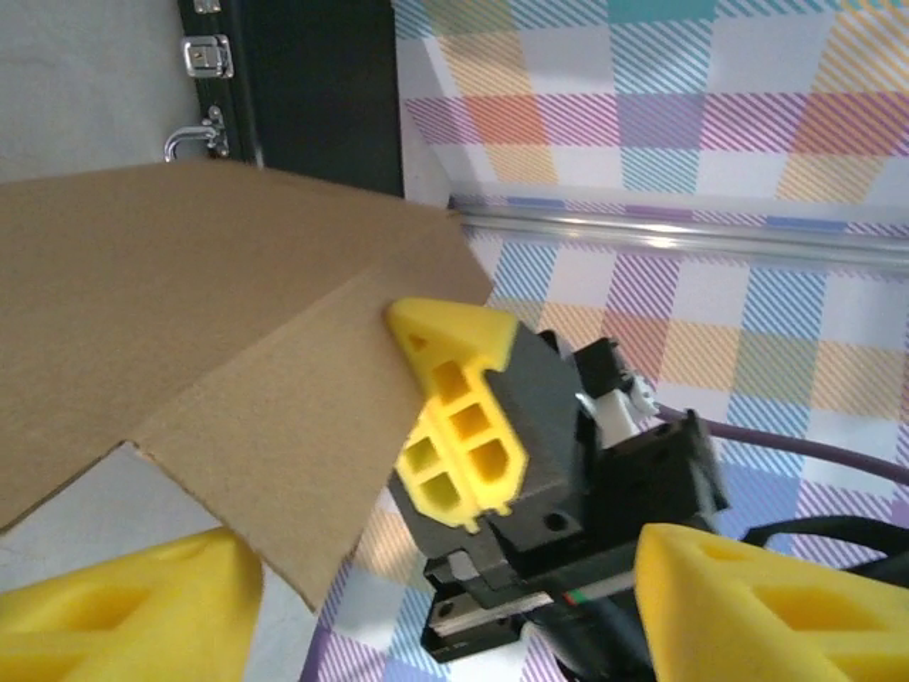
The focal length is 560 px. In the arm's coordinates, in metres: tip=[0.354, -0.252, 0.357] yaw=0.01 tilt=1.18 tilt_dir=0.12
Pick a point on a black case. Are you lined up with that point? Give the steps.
Black case: at (307, 84)
Where the gripper would land if it went straight down: (321, 517)
Offset right in the image ≈ 0.326 m, ignoring height (the point only appears left of the landing spot because of the viewpoint)
Offset up in the image ≈ 0.107 m
Image right, in the arm's axes = (cos(yaw), sin(yaw)) = (cos(0.01), sin(0.01)) = (1.000, 0.010)
Image up, in the arm's axes = (-sin(yaw), cos(yaw)) = (-0.010, 1.000)
Move = offset right * image right + offset up * image up = 0.326 * (1.000, 0.010) + 0.107 * (-0.010, 1.000) = (0.325, 0.110) m
Target = tip + move = (0.354, -0.252) + (0.325, 0.110) = (0.679, -0.142) m
Distance to move = sqrt(0.325^2 + 0.110^2) = 0.343 m
Lined up (within 0.02 m)? 0.343 >= 0.02, so no
